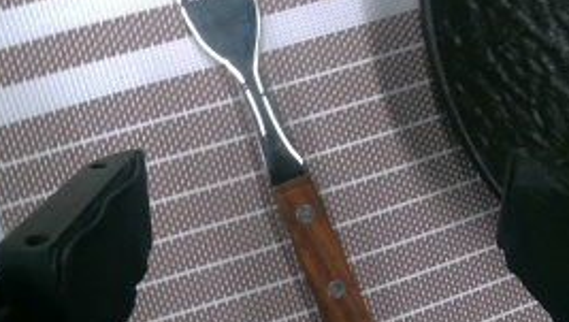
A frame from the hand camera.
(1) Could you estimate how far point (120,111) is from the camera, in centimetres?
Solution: 14.8 centimetres.
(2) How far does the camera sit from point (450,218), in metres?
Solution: 0.165 metres.
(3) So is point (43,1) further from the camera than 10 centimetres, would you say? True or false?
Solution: True.
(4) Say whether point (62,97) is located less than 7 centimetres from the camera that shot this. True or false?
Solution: False.
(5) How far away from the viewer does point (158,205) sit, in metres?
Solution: 0.153 metres.
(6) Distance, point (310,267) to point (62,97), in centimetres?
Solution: 9.6 centimetres.
